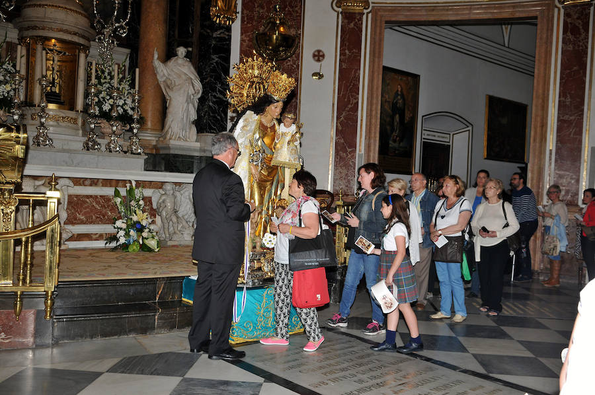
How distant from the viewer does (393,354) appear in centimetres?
488

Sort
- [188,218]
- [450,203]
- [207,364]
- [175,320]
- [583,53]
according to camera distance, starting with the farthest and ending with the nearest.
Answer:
[583,53] > [188,218] > [450,203] > [175,320] > [207,364]

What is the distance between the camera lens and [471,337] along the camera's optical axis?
5.64 m

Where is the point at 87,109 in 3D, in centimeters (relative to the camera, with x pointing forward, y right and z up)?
(930, -380, 158)

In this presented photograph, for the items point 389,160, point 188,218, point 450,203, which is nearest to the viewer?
point 450,203

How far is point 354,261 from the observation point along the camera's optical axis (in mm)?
5852

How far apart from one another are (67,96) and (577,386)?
9.59 m

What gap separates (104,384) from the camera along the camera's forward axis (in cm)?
385

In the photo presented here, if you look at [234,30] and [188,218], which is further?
[234,30]

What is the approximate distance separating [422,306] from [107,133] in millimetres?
6025

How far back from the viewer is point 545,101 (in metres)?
10.5

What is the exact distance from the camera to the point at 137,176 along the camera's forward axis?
7934mm

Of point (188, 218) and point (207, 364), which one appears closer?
point (207, 364)

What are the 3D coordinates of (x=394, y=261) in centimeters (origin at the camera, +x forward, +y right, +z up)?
(464, 87, -58)

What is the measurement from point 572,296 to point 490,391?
5.10 metres

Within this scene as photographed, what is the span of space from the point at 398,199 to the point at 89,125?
19.6 feet

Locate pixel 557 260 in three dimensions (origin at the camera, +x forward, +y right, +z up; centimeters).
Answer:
(916, 464, -113)

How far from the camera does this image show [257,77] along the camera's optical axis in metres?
5.73

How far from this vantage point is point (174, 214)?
8.44 m

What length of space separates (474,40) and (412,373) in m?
14.1

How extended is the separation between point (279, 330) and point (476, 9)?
9.10 metres

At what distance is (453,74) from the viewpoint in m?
15.7
